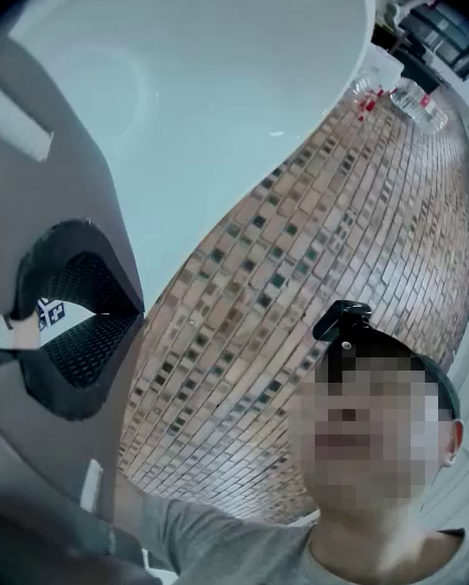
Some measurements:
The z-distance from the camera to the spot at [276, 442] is 561 mm.
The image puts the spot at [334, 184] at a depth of 589 mm.
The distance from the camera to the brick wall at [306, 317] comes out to 573 mm.
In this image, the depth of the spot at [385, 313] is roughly 576 mm.
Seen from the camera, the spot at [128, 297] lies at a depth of 85 mm.
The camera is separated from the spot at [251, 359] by 568 mm.
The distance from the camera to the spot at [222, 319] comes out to 569 mm.
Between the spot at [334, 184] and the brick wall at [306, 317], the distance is 579 mm.
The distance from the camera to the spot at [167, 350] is 565 mm.
